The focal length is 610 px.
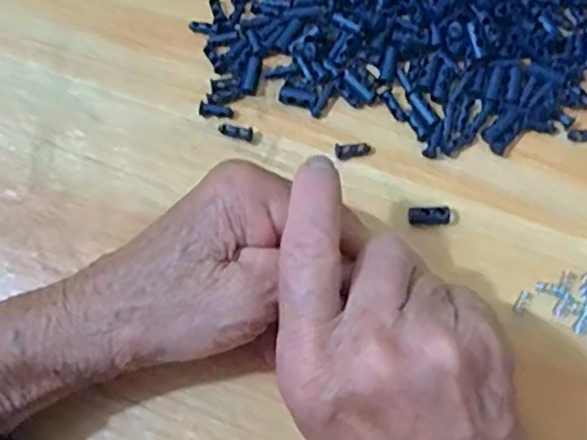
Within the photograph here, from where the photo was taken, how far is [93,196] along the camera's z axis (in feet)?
0.962

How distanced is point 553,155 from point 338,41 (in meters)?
0.117

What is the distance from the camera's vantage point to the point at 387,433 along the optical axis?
0.187 metres

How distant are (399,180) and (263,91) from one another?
8.0cm

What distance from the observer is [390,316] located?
0.193 metres

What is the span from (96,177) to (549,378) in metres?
0.225

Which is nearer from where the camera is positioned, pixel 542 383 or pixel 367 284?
pixel 367 284

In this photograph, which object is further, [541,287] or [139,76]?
[139,76]

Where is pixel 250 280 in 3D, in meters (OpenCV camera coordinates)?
(-0.015, 0.021, 0.208)

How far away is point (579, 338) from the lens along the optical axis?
26.2 centimetres

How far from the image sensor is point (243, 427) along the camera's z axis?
25.9 centimetres

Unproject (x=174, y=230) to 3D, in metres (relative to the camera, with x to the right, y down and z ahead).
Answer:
(-0.042, 0.004, 0.214)

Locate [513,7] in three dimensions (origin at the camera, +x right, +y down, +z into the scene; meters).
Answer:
(0.108, -0.105, 0.302)

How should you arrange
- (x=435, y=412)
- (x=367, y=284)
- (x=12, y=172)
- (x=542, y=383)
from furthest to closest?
(x=12, y=172)
(x=542, y=383)
(x=367, y=284)
(x=435, y=412)

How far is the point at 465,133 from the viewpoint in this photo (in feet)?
0.952

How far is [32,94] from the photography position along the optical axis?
31.0cm

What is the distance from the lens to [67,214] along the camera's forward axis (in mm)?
291

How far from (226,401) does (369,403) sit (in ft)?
0.319

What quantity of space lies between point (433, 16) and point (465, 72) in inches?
1.30

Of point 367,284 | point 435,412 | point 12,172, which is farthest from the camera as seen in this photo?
point 12,172

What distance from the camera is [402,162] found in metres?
0.290

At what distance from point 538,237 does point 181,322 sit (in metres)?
0.167
